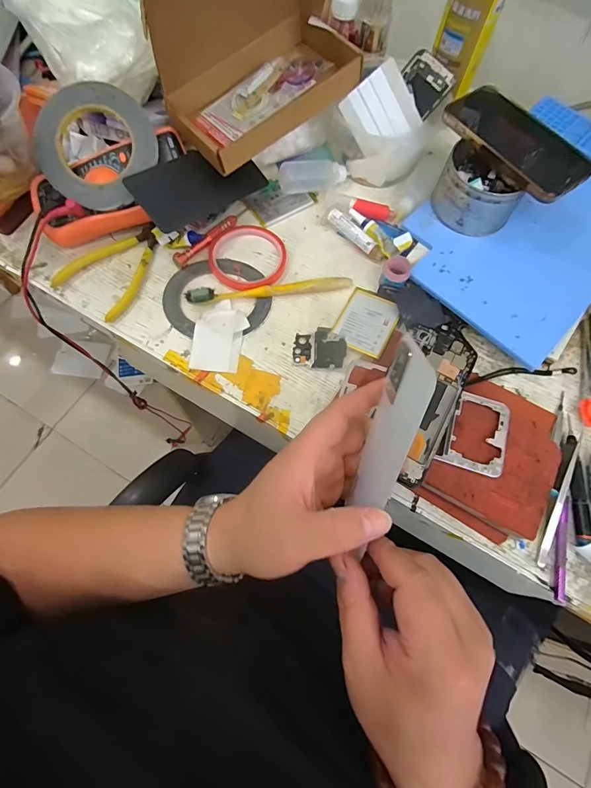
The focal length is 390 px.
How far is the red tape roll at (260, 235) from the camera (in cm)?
45.8
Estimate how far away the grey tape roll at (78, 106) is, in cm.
42.1
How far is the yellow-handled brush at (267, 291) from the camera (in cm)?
43.8
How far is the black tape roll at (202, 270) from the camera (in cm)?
44.6
